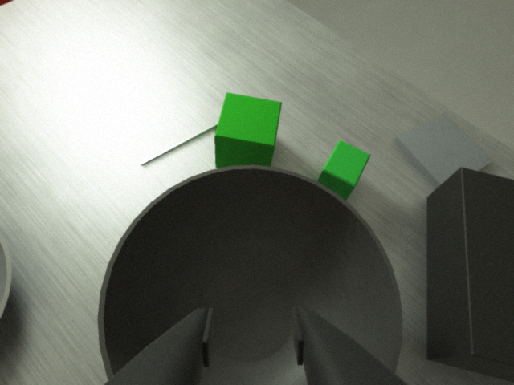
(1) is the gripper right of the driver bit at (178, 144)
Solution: Yes.
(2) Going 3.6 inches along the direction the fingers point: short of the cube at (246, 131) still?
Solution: Yes.
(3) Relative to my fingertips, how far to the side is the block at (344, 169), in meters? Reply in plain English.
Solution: The side offset from the fingertips to the block at (344, 169) works out to 0.075 meters right.
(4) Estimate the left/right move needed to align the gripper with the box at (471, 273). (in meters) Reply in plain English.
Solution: The TCP must translate sideways to align with the box at (471, 273), by 0.145 meters right.
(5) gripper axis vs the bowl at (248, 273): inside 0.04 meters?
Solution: No.
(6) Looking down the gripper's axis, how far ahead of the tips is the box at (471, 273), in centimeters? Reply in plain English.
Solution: Counting only the direction the gripper points, the box at (471, 273) is ahead of the jaw tips by 10.6 centimeters.
